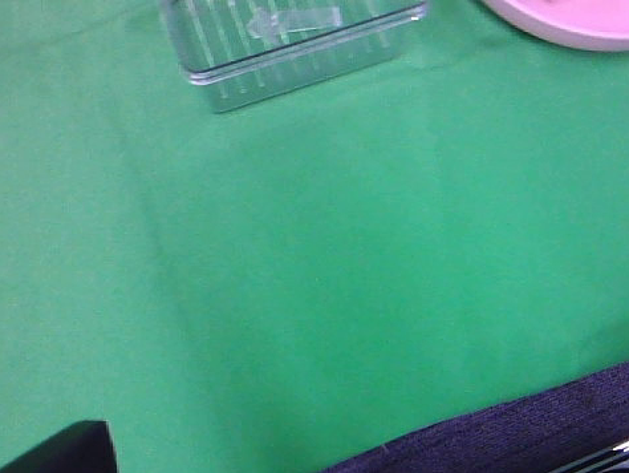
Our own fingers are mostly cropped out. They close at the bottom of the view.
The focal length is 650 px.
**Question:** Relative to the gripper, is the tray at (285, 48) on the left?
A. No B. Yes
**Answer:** B

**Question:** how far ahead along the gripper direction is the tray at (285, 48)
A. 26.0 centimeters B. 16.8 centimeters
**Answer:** A

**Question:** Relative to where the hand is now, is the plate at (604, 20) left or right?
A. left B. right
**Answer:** B

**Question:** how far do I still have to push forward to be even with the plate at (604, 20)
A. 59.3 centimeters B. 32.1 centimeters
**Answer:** B

